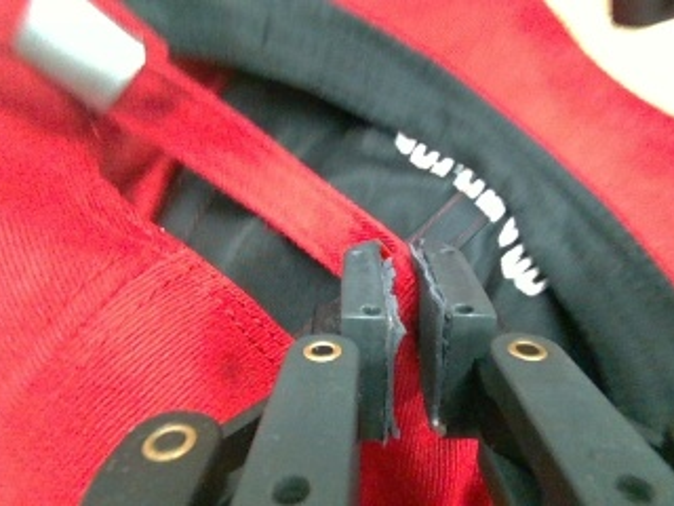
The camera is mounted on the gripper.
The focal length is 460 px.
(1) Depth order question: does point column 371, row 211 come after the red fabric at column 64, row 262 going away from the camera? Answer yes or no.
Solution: yes
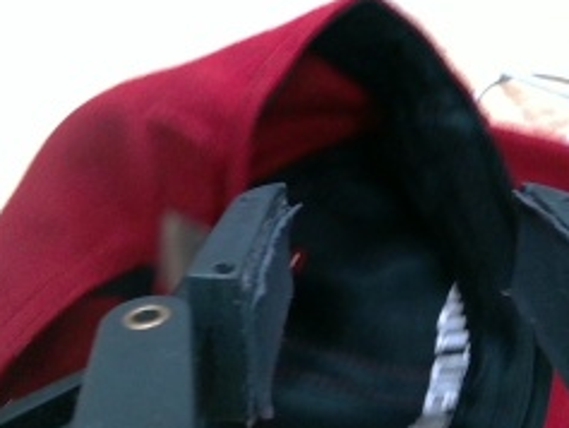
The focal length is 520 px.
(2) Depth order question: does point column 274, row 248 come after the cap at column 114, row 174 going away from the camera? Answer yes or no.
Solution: no
